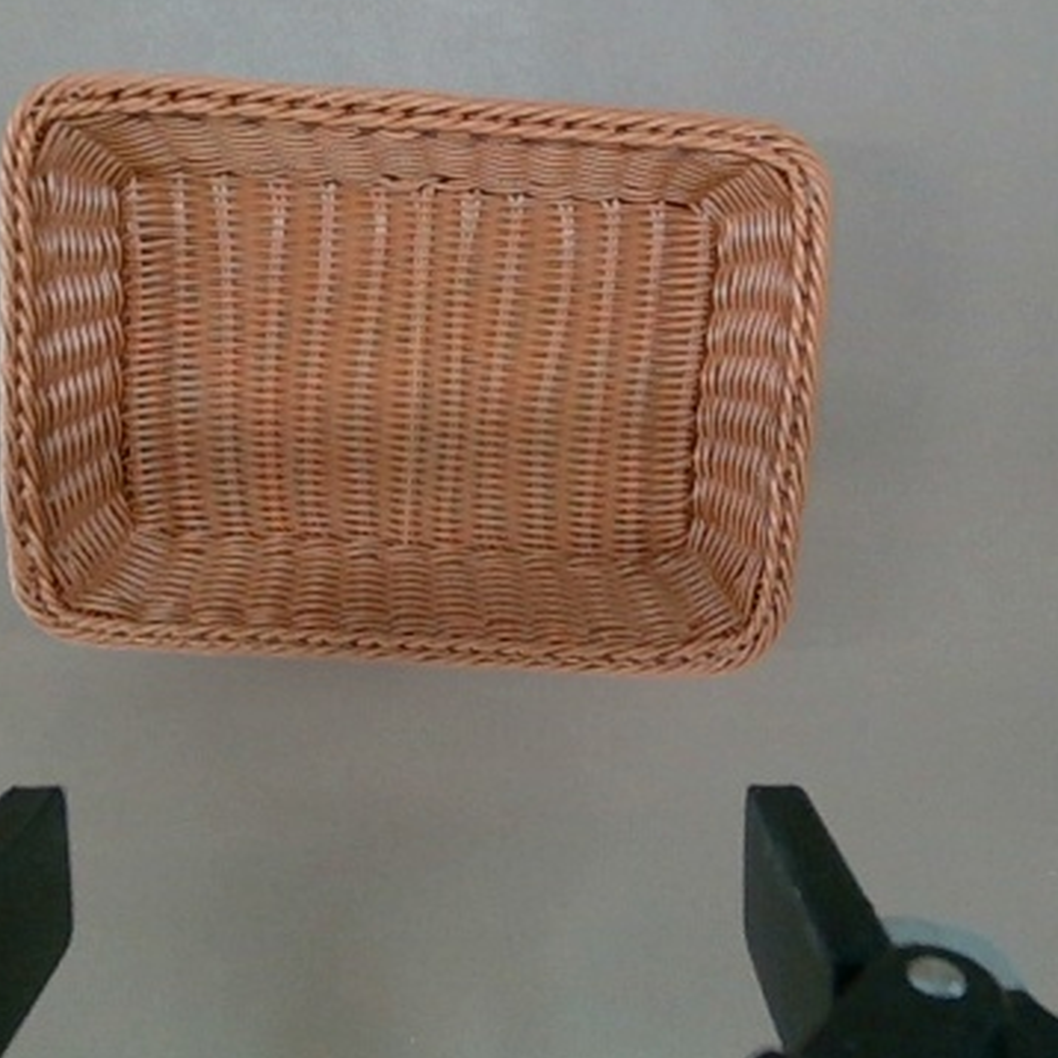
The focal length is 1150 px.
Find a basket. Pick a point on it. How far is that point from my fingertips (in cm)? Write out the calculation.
Where the fingertips would meet: at (410, 812), depth ≈ 16.4 cm
Basket: at (385, 373), depth ≈ 54.0 cm
Forward = object depth - fingertip depth = 54.0 - 16.4 = 37.6 cm
Right of the fingertips ≈ -3.5 cm
Down from the fingertips ≈ -6.5 cm
Straight-line distance = √(forward² + right² + down²) = √(37.6² + (-3.5)² + (-6.5)²) = 38.3 cm
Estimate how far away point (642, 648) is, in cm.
50.4
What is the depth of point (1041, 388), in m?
0.55
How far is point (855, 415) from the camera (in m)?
0.55
